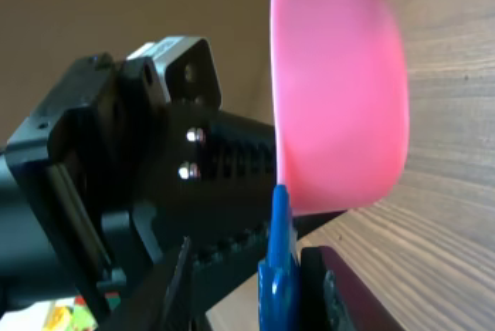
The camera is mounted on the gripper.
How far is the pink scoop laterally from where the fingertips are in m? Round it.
0.02 m right
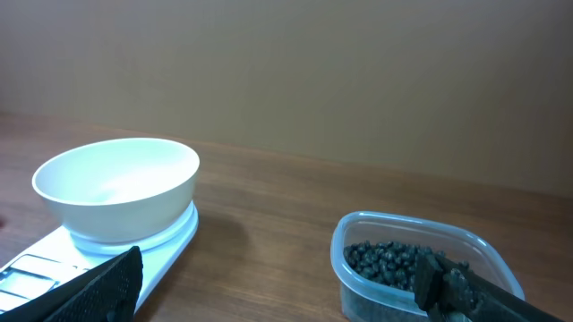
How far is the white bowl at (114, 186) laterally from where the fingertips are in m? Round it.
0.23 m left
